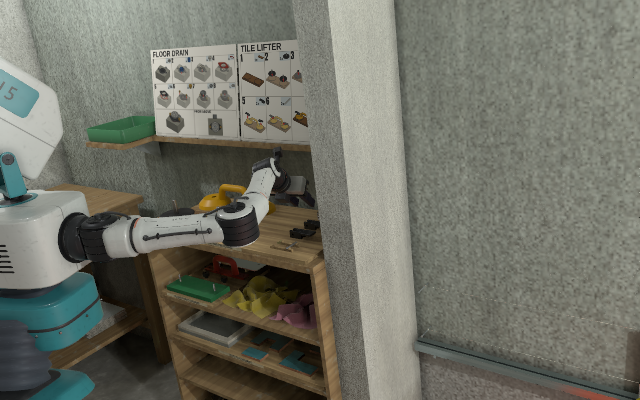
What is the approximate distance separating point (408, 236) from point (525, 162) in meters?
0.423

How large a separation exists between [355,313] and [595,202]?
0.662m

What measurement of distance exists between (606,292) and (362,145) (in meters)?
0.712

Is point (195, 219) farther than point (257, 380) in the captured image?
No

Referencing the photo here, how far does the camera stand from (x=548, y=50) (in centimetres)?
134.1

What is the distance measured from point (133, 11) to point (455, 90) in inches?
50.21

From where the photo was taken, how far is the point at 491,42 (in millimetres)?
1411

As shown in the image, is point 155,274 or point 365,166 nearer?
point 365,166

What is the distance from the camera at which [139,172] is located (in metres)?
2.445

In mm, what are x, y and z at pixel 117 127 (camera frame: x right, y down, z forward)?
(-789, -283, 2264)

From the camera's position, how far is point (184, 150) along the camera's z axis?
2225mm

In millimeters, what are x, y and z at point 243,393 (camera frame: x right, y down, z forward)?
(-262, 662, 1988)

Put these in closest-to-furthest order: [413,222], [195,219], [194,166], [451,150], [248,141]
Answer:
[195,219] → [451,150] → [413,222] → [248,141] → [194,166]

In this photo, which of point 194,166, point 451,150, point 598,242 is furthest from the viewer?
point 194,166

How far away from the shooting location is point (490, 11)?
138.8cm

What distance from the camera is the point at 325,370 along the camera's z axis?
164.0cm

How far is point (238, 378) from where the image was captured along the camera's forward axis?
6.798 ft

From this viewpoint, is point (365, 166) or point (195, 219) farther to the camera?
point (365, 166)

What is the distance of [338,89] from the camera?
4.465ft

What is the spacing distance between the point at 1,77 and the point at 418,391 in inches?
59.08

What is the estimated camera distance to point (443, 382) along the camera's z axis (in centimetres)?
185.8

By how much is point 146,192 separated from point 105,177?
280 mm

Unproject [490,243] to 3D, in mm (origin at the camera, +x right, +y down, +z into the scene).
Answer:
(468, 119, 1595)
